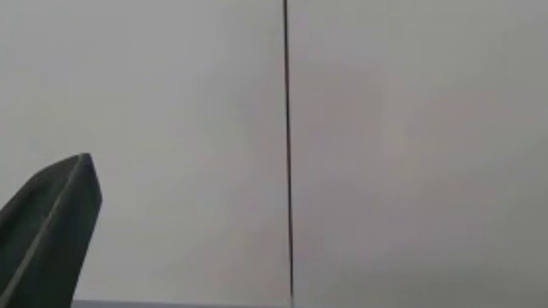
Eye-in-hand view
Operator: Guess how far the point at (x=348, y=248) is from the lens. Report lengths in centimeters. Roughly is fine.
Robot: 66
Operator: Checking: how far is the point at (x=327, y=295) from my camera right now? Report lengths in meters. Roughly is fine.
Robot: 0.71
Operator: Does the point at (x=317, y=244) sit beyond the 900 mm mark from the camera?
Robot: nope
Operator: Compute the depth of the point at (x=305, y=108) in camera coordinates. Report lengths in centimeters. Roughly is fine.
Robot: 55
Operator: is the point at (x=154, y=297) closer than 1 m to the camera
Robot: yep
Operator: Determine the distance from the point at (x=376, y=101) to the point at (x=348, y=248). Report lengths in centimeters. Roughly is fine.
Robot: 18
